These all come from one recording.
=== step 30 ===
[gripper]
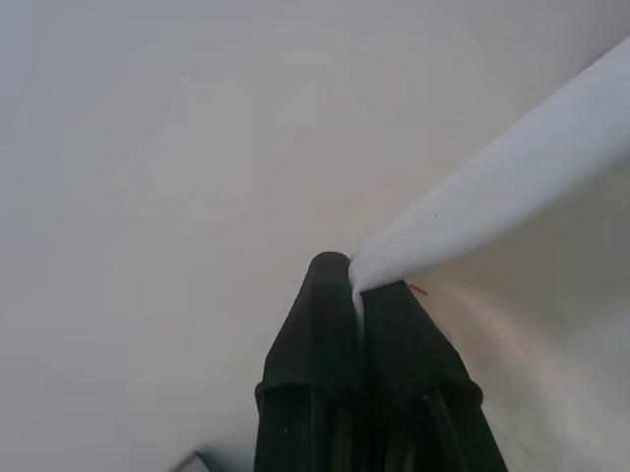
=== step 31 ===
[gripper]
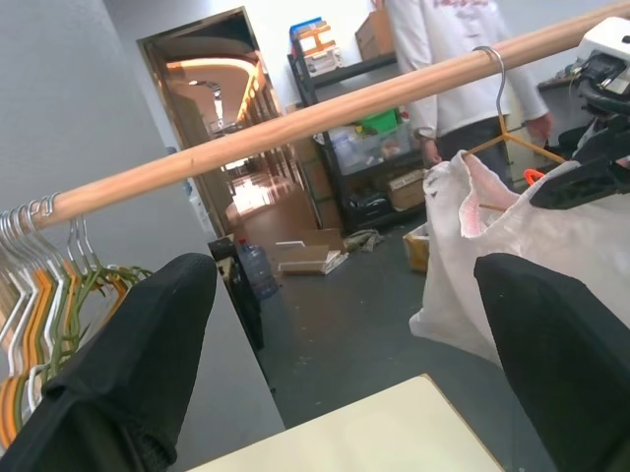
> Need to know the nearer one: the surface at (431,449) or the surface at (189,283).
The surface at (189,283)
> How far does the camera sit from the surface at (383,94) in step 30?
492 mm
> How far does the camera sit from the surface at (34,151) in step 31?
578 mm
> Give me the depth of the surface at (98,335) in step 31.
65 mm
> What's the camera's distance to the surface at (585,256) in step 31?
321 mm
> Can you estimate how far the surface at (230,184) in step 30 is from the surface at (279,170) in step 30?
68 mm
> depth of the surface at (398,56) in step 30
478 mm
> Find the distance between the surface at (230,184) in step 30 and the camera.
518 mm
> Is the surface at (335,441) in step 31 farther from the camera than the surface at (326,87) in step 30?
No
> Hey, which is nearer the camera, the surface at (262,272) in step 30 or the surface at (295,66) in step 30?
The surface at (295,66) in step 30
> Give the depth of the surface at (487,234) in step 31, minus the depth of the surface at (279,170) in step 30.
-142 mm
